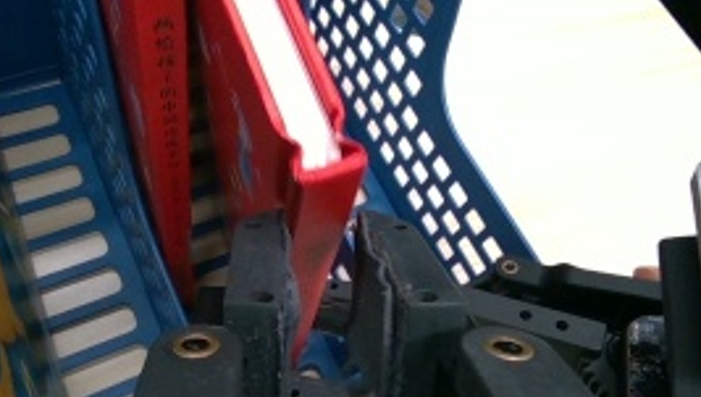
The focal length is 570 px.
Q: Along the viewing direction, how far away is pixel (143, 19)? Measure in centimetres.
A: 10.3 cm
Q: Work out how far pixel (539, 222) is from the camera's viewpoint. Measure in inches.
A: 16.2 in
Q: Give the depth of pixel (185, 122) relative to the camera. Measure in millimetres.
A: 153 mm
